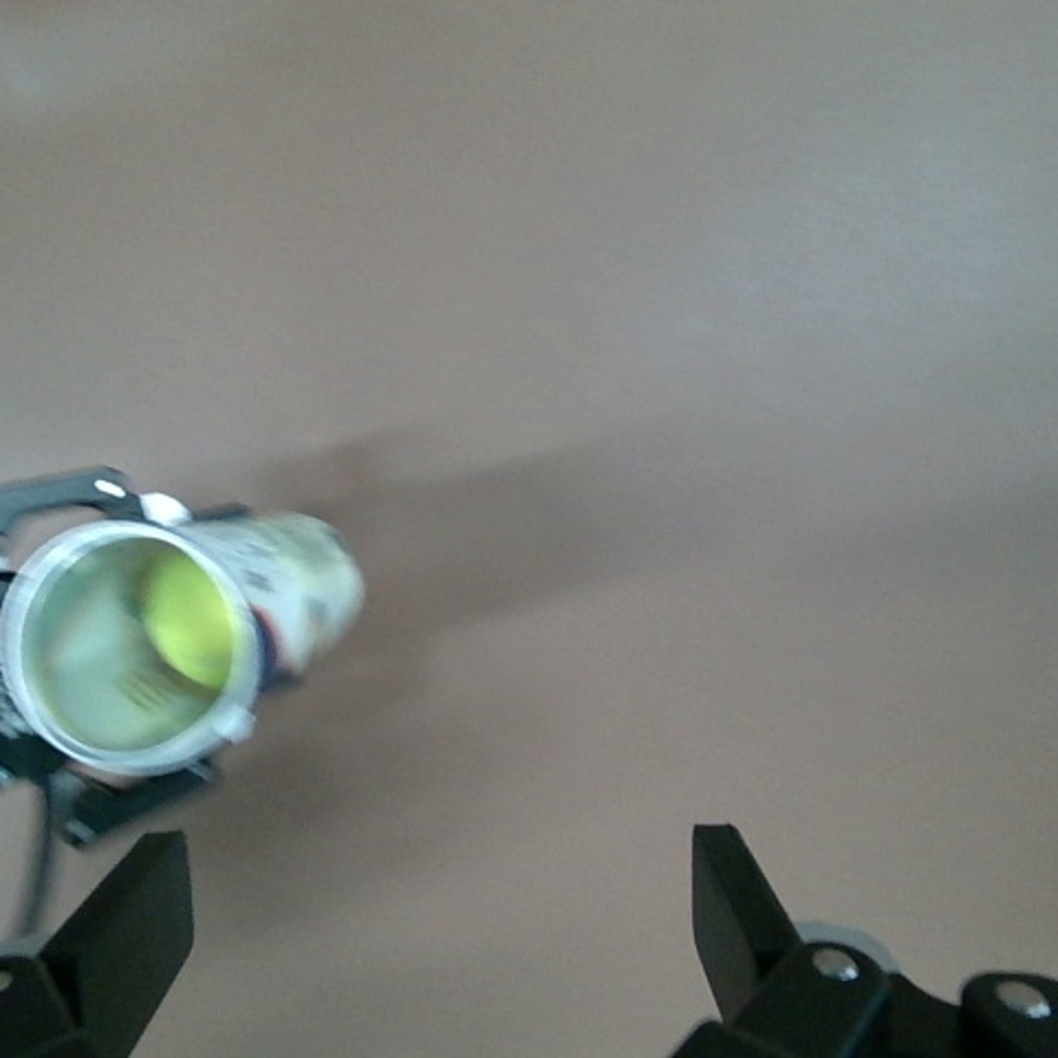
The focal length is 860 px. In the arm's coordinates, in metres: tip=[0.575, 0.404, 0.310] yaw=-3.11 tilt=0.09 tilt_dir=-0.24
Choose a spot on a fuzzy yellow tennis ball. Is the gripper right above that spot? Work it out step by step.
Fuzzy yellow tennis ball: pixel (188, 618)
Going straight down, the gripper lands at: (521, 589)
Error right in the image ≈ -0.112 m
Error up in the image ≈ 0.017 m, after correcting for the viewing angle (in raw pixels, the point is below the landing spot)
Image right, in the arm's axes = (cos(yaw), sin(yaw)) = (cos(-3.11), sin(-3.11)) = (-1.000, -0.032)
Image up, in the arm's axes = (-sin(yaw), cos(yaw)) = (0.032, -1.000)
Move = error right × image right + error up × image up = -0.112 × (-1.000, -0.032) + 0.017 × (0.032, -1.000) = (0.113, -0.013) m
New position = tip + move = (0.575, 0.404) + (0.113, -0.013) = (0.688, 0.391) m
Length of the move = √(0.113² + (-0.013)²) = 0.114 m
Lined up (within 0.02 m)? 0.114 ≥ 0.02, so no
